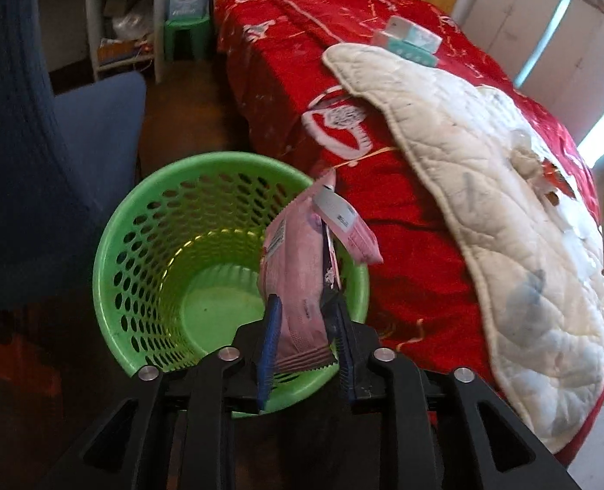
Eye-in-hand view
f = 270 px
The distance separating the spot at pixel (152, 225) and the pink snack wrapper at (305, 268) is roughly 23.3 cm.
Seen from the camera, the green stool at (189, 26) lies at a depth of 99.2 cm.
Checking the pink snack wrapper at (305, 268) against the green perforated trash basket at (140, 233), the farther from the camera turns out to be the green perforated trash basket.
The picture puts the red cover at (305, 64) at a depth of 46.2 cm.
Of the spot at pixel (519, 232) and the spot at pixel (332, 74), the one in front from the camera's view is the spot at pixel (519, 232).
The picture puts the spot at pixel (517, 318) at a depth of 19.0 cm.
